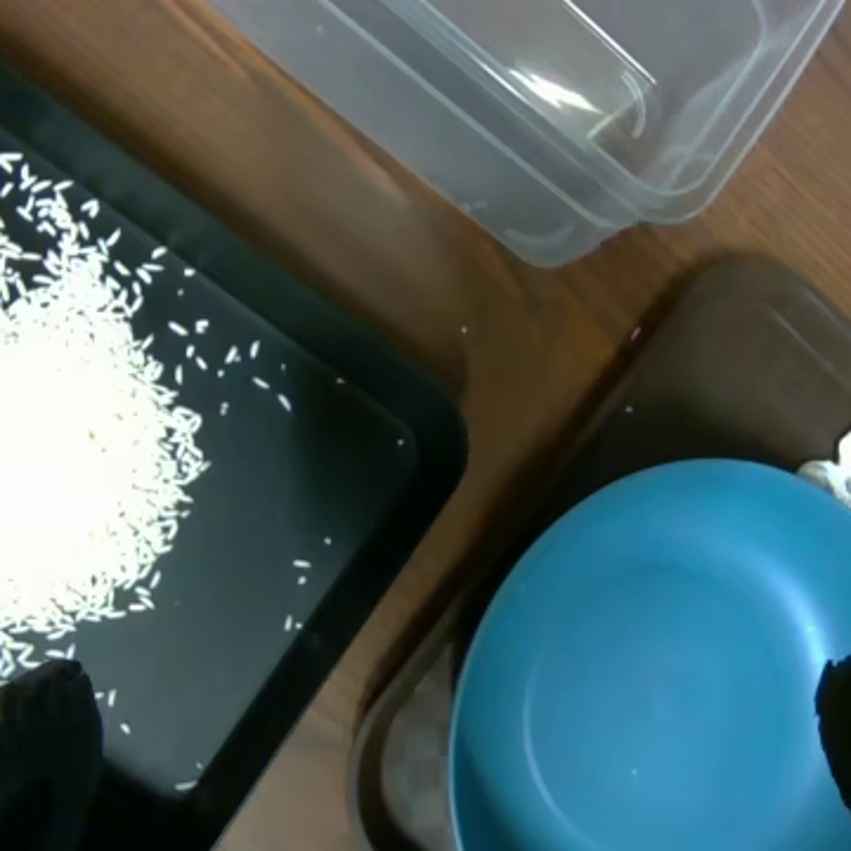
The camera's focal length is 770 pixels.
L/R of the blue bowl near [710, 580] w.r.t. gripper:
Right.
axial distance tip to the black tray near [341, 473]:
18.3 cm.
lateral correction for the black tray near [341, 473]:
Left.
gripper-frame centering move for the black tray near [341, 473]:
Left by 4.3 cm, then down by 7.2 cm.
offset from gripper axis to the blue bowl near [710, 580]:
Right by 10.8 cm, then down by 12.8 cm.
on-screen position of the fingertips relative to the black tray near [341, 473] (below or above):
Below.
